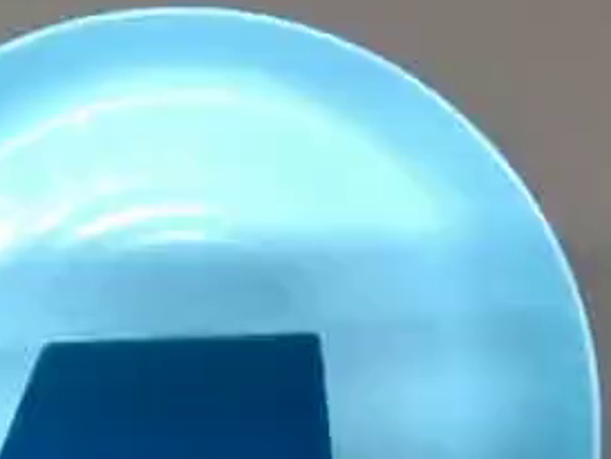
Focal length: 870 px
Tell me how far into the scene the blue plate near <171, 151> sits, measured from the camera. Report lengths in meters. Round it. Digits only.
0.20
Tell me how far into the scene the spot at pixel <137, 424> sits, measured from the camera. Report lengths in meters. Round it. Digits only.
0.13
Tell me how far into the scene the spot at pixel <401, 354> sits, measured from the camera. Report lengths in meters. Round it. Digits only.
0.21
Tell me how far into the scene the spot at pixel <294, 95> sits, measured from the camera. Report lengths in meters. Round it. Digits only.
0.21
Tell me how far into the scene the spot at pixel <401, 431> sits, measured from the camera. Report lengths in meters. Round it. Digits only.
0.21
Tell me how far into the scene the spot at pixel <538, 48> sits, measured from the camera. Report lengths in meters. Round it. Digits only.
0.23
